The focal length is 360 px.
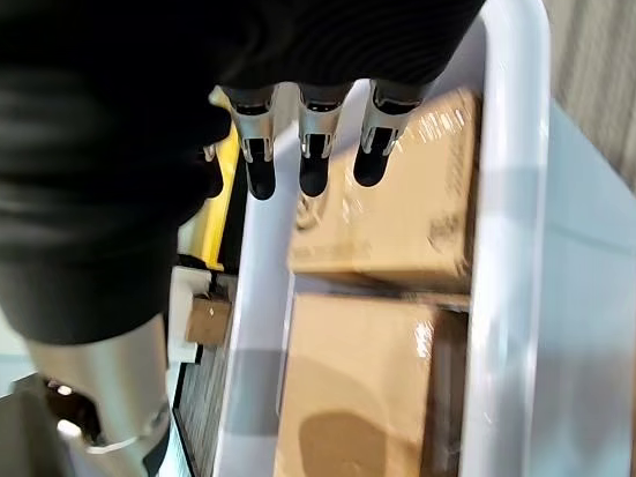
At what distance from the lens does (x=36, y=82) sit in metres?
0.043

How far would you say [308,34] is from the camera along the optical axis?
0.211 ft

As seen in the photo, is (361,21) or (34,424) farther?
(34,424)

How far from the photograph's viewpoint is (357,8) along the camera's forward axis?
62 mm

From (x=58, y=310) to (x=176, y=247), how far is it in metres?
0.022

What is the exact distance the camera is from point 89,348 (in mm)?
64

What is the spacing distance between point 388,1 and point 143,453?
106 mm

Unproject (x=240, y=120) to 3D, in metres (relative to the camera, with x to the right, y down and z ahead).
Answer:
(-0.030, -0.045, 0.139)

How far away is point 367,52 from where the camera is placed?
72mm

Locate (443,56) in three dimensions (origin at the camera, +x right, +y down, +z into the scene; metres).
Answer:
(0.026, -0.037, 0.079)

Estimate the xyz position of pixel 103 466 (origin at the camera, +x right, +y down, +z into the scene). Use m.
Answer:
(-0.050, 0.053, 0.080)

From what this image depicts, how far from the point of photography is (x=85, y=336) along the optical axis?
0.062 m

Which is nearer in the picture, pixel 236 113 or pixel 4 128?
pixel 4 128

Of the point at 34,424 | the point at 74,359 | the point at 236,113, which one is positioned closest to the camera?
the point at 74,359

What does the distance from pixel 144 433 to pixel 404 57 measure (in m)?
0.099

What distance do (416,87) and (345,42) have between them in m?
0.035

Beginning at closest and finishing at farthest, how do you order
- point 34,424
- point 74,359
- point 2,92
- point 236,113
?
1. point 2,92
2. point 74,359
3. point 236,113
4. point 34,424

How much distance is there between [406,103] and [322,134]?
0.138ft

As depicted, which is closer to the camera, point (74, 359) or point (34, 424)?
point (74, 359)

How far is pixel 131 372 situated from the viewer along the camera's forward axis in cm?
7.1

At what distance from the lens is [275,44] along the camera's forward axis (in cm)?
6.2

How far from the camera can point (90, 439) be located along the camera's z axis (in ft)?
0.250
